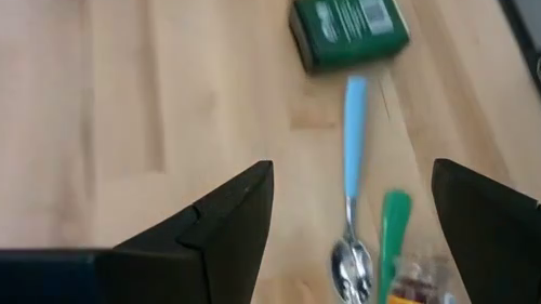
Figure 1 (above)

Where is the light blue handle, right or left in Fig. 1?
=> Right.
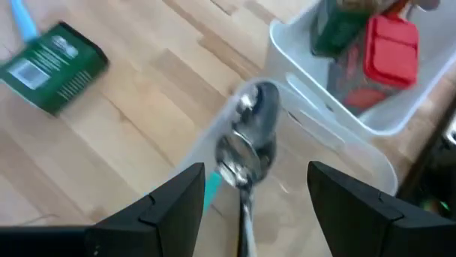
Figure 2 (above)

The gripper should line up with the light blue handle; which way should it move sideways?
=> Left.
